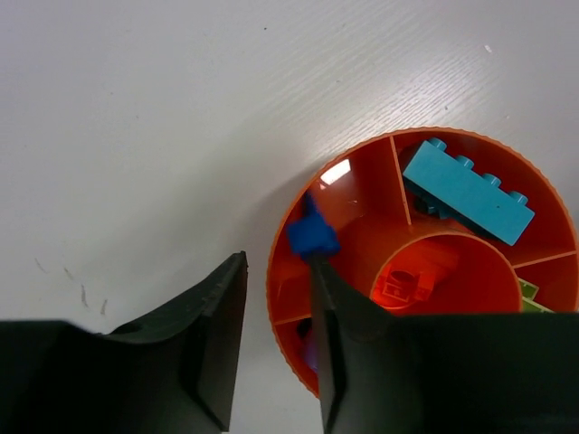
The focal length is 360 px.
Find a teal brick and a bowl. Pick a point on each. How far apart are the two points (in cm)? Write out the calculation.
Teal brick: at (466, 190), depth: about 16.4 cm
Bowl: at (362, 185), depth: about 22.5 cm
Offset across the image: about 3.7 cm
Depth offset = 22.5 - 16.4 = 6.1 cm
Straight-line distance = sqrt(offset across the image^2 + depth offset^2) = sqrt(3.7^2 + 6.1^2) = 7.1 cm
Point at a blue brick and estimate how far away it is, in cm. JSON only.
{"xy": [314, 235], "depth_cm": 17.6}
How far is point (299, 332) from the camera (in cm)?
18.4
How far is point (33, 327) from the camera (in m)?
0.03
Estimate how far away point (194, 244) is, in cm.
26.0
